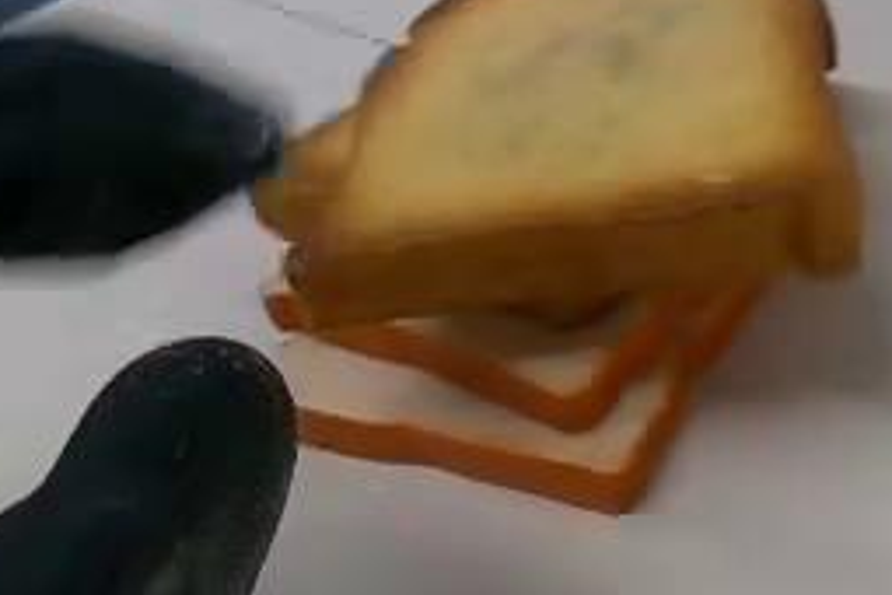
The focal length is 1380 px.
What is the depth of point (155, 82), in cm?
16.9
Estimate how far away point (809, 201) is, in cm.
27.4
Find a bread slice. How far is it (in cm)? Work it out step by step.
Position in the image: (606, 120)
Opposite edges: (353, 145), (830, 100)
Size in pixels = √((830 − 353)² + (145 − 100)²) = 479 px
True size ≈ 11.3 cm
Depth = focal length × true size / size in pixels = 1380 × 11.3 / 479 = 32.6 cm
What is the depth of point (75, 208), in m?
0.163
